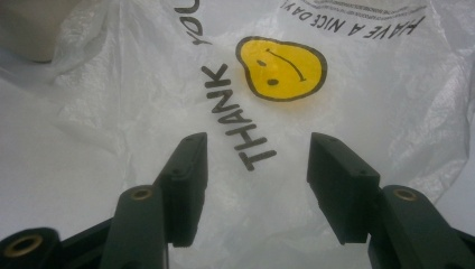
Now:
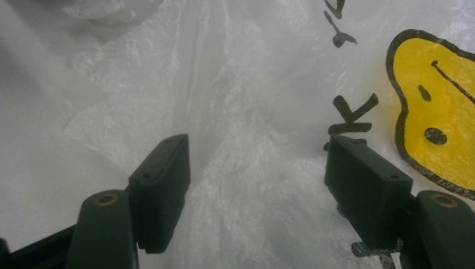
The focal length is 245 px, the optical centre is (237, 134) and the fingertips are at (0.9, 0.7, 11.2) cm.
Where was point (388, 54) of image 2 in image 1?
[236, 49]
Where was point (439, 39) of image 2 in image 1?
[267, 38]
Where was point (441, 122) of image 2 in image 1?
[276, 76]
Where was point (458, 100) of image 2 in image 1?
[284, 64]
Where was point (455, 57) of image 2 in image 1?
[278, 45]
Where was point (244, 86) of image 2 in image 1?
[153, 74]
